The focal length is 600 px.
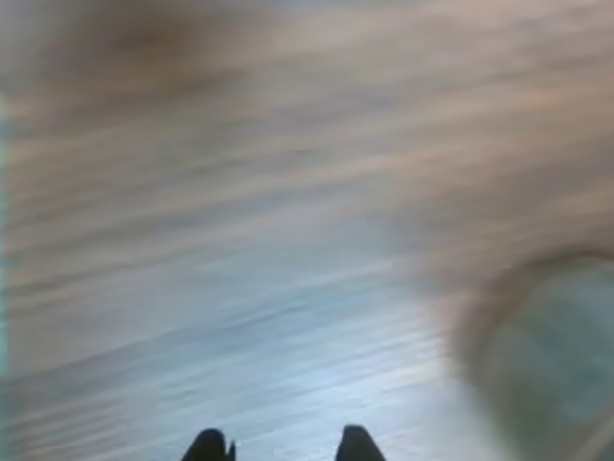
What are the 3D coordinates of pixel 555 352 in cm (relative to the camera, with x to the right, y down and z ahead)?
(6.2, 3.0, 15.2)

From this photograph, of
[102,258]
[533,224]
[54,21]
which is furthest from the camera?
[533,224]

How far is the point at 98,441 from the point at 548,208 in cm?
14.2

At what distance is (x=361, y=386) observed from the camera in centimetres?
17.8

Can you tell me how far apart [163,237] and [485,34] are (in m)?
0.093

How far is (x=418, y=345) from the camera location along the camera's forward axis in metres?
0.177

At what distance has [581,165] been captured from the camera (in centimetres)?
16.6

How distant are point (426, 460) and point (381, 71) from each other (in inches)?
4.87

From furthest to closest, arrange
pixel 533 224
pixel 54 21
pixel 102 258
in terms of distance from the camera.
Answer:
pixel 533 224 → pixel 102 258 → pixel 54 21

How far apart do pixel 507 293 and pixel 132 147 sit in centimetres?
11.2

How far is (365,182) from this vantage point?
15.5 cm

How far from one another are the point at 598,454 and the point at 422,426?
69 millimetres

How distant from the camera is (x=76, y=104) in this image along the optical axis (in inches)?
5.26

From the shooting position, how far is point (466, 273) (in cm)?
17.1

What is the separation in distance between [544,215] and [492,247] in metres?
0.016

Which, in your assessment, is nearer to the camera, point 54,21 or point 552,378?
point 54,21

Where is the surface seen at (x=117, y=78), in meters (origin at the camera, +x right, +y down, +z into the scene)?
(-0.043, -0.034, 0.134)

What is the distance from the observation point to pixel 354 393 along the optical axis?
17.8cm

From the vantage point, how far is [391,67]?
0.146 metres

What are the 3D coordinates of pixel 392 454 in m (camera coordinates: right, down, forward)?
(0.027, 0.071, 0.190)

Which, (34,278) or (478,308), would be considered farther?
(478,308)

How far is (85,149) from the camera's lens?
0.451 feet
